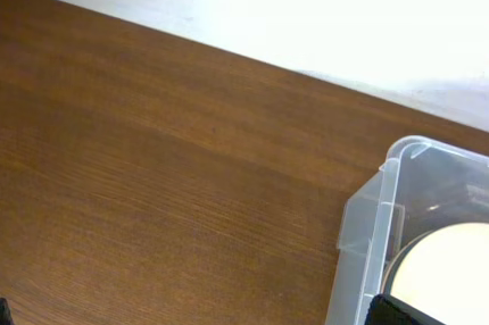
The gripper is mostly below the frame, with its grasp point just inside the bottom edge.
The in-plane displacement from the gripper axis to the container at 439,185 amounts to 25 cm to the right and 9 cm down.
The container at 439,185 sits 38 cm from the gripper's fingertips.
